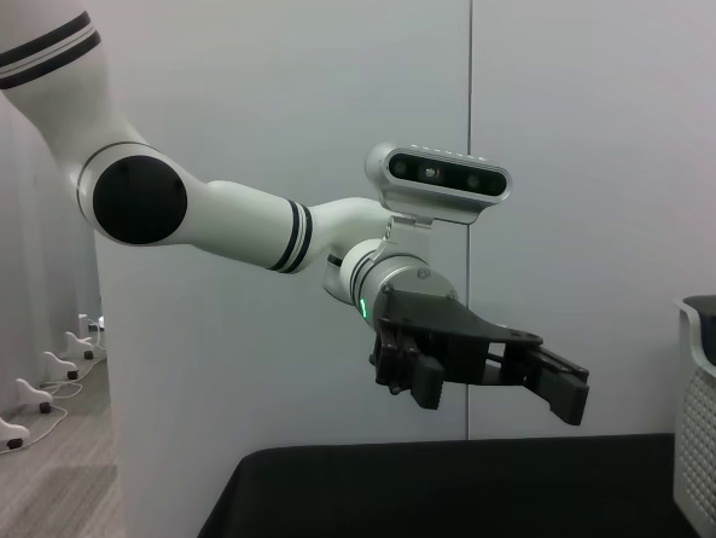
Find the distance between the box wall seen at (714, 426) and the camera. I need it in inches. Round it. ~22 in.
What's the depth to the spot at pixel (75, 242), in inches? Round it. ~143 in.
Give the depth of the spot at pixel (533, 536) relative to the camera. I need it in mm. ~621 mm.
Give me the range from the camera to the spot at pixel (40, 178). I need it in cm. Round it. ~320 cm.
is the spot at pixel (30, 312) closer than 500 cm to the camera Yes.
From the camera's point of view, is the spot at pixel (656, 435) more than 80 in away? No.
